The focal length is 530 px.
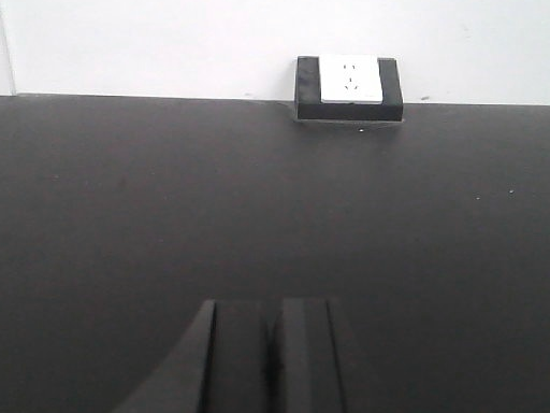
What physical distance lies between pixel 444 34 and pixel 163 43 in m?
0.406

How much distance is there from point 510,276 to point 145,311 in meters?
0.278

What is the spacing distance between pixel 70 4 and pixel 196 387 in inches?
29.60

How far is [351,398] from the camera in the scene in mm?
85

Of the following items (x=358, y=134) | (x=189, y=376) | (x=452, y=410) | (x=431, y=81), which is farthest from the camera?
(x=431, y=81)

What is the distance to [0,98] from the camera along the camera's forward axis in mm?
747

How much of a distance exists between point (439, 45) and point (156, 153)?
45.3 cm

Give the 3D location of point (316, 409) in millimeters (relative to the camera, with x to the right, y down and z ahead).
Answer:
(6, 31, 83)

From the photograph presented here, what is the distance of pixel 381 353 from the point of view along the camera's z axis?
0.337 metres

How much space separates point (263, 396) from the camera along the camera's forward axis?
0.289 feet

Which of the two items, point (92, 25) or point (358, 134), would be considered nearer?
point (358, 134)

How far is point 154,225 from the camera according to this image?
1.525 feet

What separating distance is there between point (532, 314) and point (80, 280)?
1.069 feet

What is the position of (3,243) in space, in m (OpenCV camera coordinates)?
(-0.219, 0.030, 0.430)

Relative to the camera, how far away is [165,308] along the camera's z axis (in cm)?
36.8

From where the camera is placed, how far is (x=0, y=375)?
1.013 ft

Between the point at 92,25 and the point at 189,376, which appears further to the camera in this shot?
the point at 92,25

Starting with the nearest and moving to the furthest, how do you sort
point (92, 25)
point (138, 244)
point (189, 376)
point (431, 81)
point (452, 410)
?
point (189, 376)
point (452, 410)
point (138, 244)
point (92, 25)
point (431, 81)

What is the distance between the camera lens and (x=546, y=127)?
74.3 centimetres

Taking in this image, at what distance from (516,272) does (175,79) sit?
1.812 ft

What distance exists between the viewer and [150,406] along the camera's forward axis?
0.263ft

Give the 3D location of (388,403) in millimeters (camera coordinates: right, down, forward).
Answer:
(18, 31, 84)

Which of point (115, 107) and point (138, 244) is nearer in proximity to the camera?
point (138, 244)
